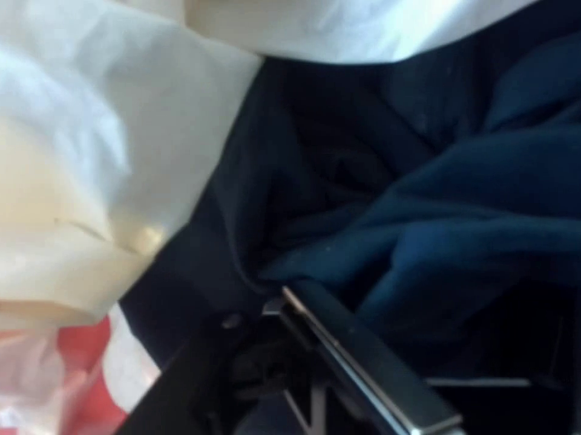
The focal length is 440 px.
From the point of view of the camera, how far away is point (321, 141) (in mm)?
135

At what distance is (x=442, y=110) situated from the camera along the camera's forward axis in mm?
123

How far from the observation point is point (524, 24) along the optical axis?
116 mm

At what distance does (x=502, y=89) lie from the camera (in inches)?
4.55

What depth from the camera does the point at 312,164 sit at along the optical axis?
134mm

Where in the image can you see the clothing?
(483, 181)

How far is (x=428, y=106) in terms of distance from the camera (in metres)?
0.124
